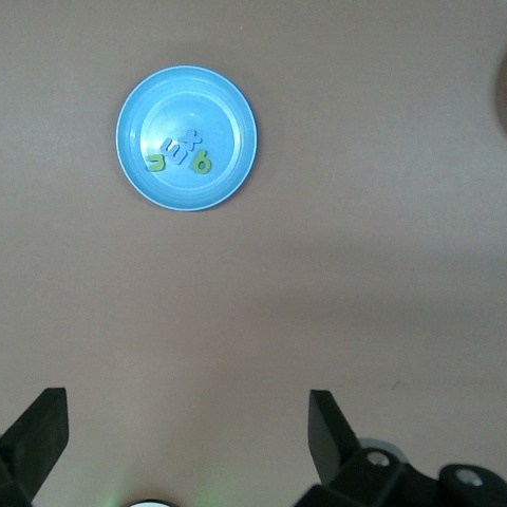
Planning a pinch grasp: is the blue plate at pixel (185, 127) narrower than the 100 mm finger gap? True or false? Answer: False.
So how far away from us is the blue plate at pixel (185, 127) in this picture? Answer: 592 mm.
